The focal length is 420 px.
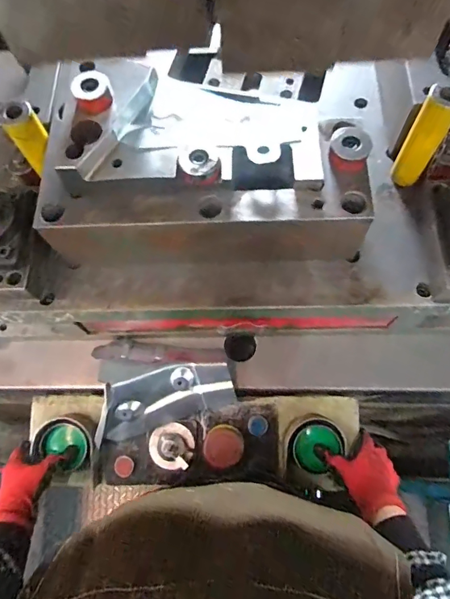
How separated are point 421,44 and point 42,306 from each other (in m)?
0.490

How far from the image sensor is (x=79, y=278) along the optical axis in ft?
1.798

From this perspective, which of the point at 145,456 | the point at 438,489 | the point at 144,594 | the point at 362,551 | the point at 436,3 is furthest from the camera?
the point at 438,489

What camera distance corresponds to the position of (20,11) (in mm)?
285

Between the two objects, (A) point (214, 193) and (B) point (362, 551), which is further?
(A) point (214, 193)

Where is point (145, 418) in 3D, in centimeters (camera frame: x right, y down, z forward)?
(-11.7, 17.6, 61.9)

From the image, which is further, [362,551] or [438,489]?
[438,489]

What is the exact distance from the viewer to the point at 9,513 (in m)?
0.520

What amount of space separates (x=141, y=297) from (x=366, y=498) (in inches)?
14.72

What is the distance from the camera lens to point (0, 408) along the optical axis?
109.0 cm

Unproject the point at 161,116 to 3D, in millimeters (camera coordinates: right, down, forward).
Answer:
(-73, -209, 479)

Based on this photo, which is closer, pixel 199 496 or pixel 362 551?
pixel 362 551

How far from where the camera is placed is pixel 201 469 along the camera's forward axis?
628 mm

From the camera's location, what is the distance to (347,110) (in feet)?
2.086

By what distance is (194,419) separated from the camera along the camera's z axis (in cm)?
63.6

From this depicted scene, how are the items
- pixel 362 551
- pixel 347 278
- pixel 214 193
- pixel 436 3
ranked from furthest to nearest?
pixel 347 278 → pixel 214 193 → pixel 362 551 → pixel 436 3

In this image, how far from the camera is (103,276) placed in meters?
0.542

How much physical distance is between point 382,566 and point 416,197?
445mm

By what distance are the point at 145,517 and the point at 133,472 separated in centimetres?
32.1

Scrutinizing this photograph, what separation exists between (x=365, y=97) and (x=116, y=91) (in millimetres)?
379

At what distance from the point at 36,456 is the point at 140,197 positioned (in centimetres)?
40.4

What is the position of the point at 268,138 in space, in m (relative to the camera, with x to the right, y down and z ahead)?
(0.050, -0.184, 0.482)

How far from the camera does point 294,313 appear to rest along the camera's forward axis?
1.850 ft
